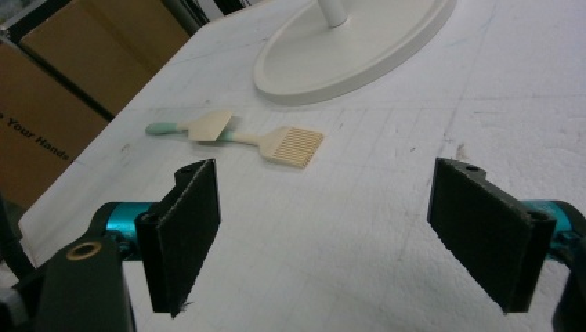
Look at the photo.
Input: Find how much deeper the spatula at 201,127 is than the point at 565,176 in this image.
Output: 7.1 inches
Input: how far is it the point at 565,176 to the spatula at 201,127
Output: 10.8 inches
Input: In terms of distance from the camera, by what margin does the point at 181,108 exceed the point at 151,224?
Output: 13.6 inches
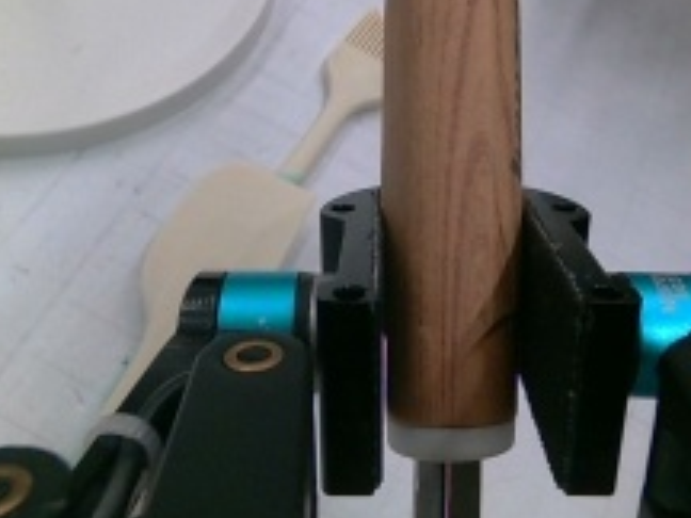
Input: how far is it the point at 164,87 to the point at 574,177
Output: 6.7 inches
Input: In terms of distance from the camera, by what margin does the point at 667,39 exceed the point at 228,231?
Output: 3.9 inches
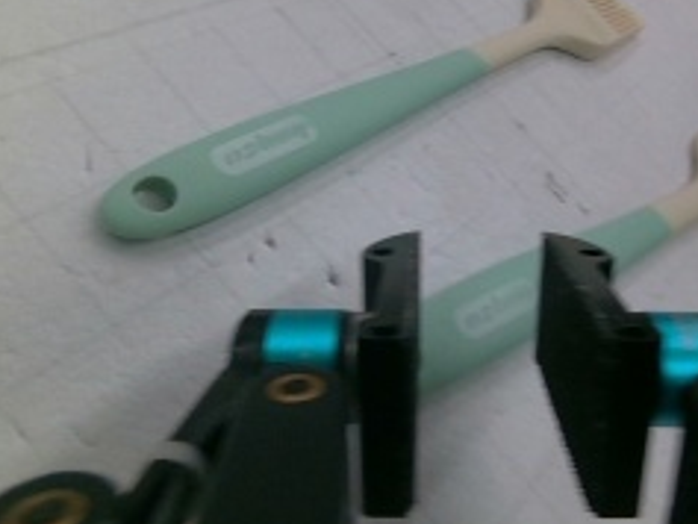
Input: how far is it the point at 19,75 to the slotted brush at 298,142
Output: 2.1 inches
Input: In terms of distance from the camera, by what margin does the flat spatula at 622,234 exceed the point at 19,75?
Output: 1.5 inches
